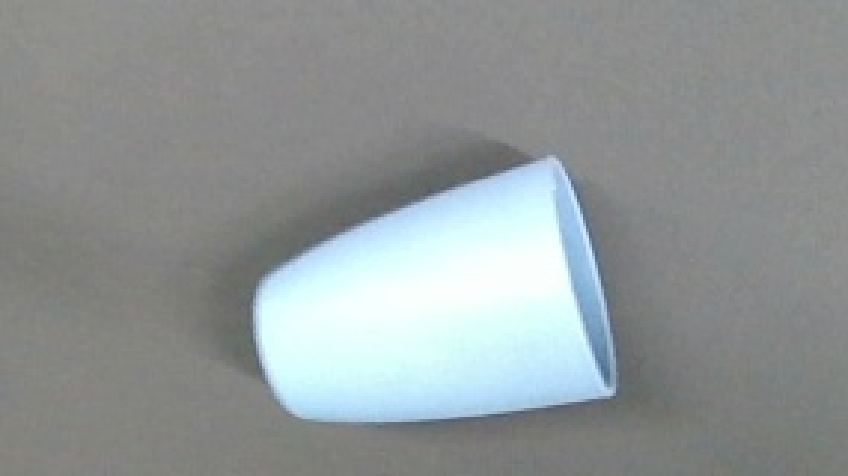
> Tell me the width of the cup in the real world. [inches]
2.7 inches, roughly.
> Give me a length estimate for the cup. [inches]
4.7 inches or so.
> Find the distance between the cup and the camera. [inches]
13.8 inches from the camera.
